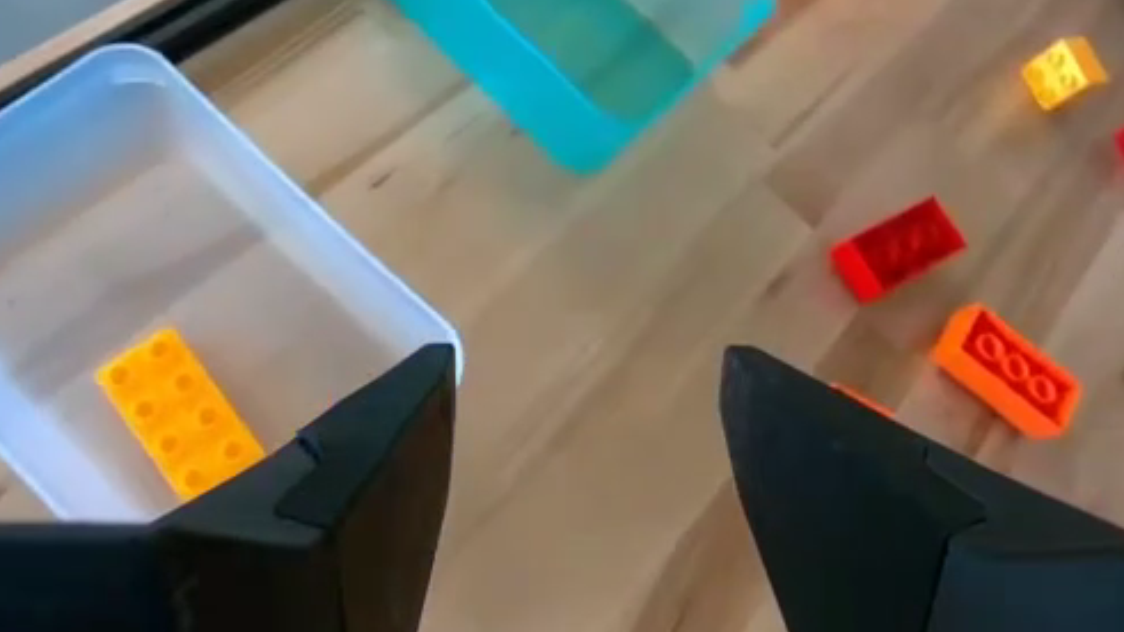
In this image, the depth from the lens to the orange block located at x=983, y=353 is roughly 0.365 m.
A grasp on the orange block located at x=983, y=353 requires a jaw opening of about 0.038 m.
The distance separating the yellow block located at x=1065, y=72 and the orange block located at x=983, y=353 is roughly 0.210 m.
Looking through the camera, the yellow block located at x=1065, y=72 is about 0.451 m away.
